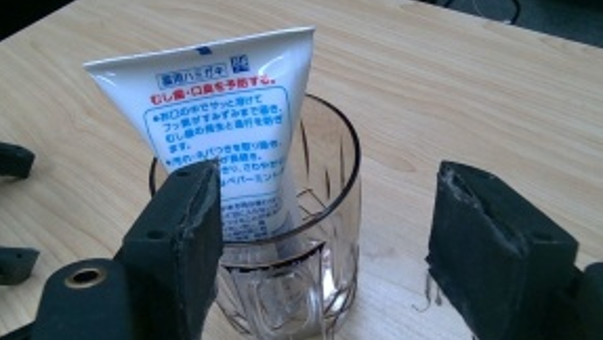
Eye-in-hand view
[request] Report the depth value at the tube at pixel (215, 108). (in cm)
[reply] 13.0
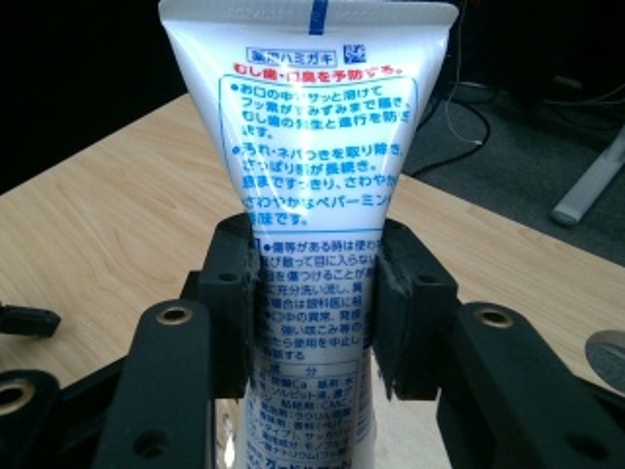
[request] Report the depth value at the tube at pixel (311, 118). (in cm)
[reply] 8.6
